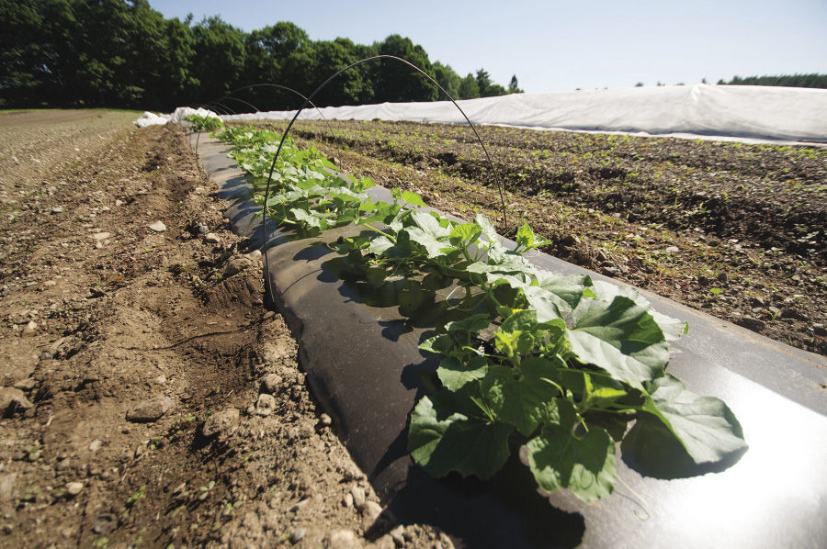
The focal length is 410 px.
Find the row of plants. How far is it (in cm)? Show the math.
Location: (501, 334)
Edges: (196, 121), (714, 463)
Apparent size = √((714 − 196)² + (463 − 121)²) = 621 px
Real size ≈ 188.6 cm
Depth = focal length × real size / apparent size = 410 × 188.6 / 621 = 124.5 cm
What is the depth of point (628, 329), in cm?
120.8
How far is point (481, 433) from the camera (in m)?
1.195
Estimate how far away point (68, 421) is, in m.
1.371
